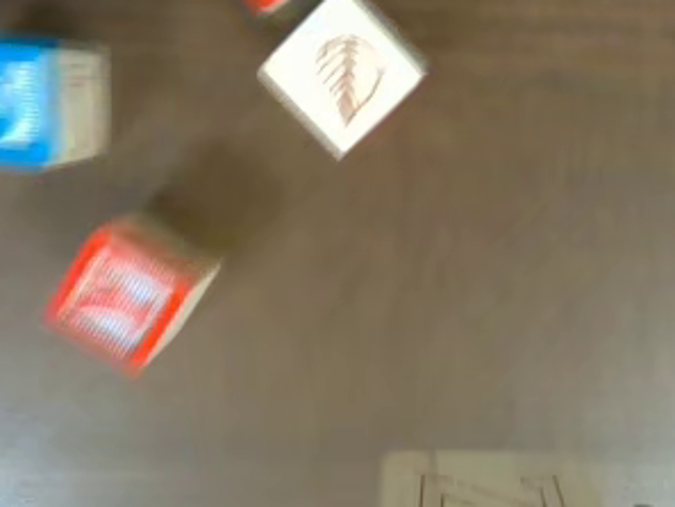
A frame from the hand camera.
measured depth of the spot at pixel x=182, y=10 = 22.9 cm
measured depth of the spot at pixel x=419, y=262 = 23.5 cm
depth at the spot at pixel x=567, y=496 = 9.0 cm
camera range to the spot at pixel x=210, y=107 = 23.4 cm
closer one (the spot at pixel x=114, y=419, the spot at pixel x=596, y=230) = The spot at pixel x=596, y=230
